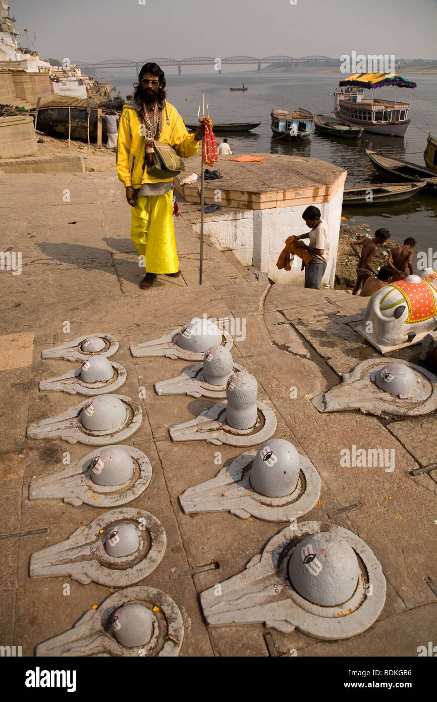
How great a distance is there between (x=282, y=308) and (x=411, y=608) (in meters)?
3.62

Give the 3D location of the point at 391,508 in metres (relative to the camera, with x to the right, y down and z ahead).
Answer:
(1.23, 1.12, 3.23)

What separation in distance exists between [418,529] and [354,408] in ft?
4.02

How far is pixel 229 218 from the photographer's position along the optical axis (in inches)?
331

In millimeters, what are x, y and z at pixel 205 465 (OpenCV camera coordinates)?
(-100, 891, 3529)

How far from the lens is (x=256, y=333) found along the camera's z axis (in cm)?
516

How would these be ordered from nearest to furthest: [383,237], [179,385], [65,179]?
[179,385], [383,237], [65,179]

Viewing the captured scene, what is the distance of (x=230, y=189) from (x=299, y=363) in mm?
4949

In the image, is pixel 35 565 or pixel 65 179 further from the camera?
pixel 65 179

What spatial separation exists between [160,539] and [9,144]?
12.7m

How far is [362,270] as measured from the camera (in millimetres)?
8258

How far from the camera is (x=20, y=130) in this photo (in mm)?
12594

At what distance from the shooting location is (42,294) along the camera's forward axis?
5.85 m

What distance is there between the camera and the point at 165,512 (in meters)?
3.17

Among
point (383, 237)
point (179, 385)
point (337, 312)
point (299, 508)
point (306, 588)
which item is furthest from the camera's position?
point (383, 237)

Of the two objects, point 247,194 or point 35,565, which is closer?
point 35,565

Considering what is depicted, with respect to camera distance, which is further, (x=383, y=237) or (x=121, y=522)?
(x=383, y=237)

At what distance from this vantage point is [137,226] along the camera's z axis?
5699mm

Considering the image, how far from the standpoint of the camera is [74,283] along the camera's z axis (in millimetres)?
6098

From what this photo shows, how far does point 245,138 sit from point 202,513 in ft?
149

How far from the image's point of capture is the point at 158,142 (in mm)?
5184

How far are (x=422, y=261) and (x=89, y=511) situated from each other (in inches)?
632
